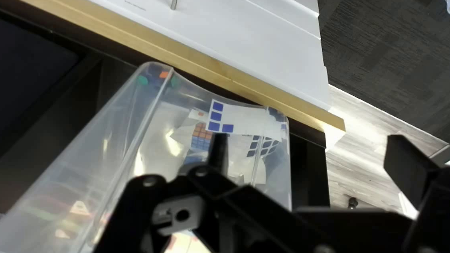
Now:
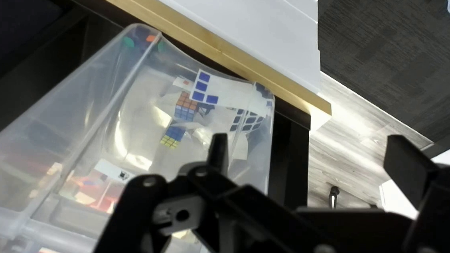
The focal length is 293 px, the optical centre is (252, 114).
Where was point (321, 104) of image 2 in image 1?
[334, 121]
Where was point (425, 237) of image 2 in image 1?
on the gripper
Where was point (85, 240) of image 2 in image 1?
out of view
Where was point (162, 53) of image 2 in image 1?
[176, 88]
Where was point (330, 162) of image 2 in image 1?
[345, 173]
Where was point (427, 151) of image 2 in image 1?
[443, 153]
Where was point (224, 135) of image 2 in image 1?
moved
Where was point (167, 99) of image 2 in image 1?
[183, 130]
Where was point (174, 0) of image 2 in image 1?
[182, 35]
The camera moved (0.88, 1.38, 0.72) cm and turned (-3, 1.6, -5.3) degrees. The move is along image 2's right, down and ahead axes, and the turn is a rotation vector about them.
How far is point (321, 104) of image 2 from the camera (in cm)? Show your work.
Same point in image 1: (334, 121)
Lens distortion: small
Without the rotation = (334, 121) rotated by (3, -1.6, 5.3) degrees = (325, 113)
Parallax in y = 113 - 104 = 9 px, too small to triangulate
Estimated depth ~ 52.1 cm
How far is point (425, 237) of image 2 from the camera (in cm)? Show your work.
Same point in image 1: it moves with the camera, so can't triangulate
Estimated depth ~ 7.4 cm
